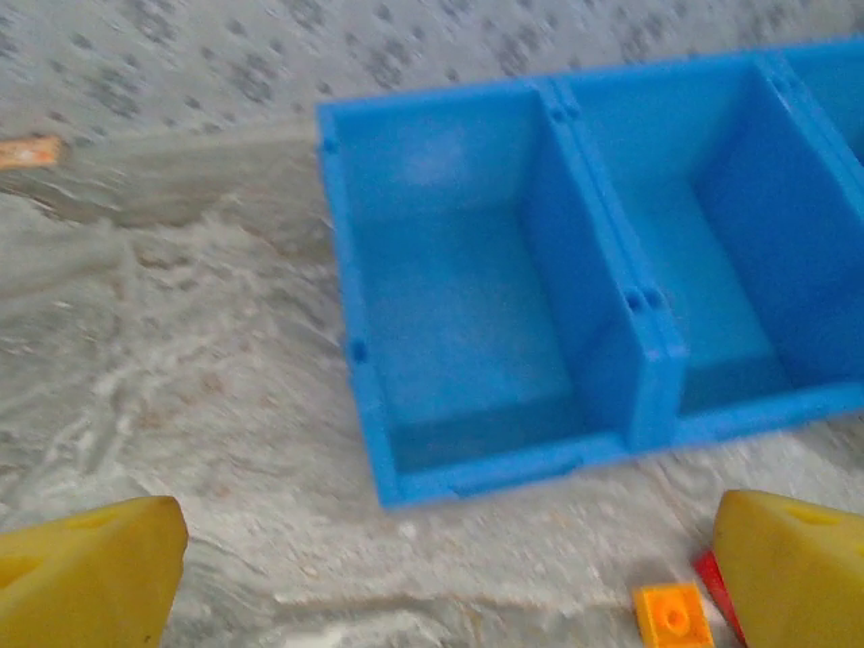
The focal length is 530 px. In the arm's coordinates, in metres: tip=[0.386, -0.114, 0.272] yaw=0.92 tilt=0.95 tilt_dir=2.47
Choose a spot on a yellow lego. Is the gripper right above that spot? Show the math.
Yellow lego: at (670, 613)
Going straight down, the gripper lands at: (434, 589)
Error right in the picture ≈ 0.131 m
Error up in the picture ≈ -0.012 m
Picture right, in the arm's axes = (cos(yaw), sin(yaw)) = (cos(0.92), sin(0.92)) = (0.606, 0.796)
Picture up, in the arm's axes = (-sin(yaw), cos(yaw)) = (-0.796, 0.606)
Move = error right × picture right + error up × picture up = 0.131 × (0.606, 0.796) + (-0.012) × (-0.796, 0.606) = (0.089, 0.097) m
Target = tip + move = (0.386, -0.114) + (0.089, 0.097) = (0.475, -0.017) m
Length of the move = √(0.089² + 0.097²) = 0.132 m
Lined up (within 0.02 m)? 0.132 ≥ 0.02, so no
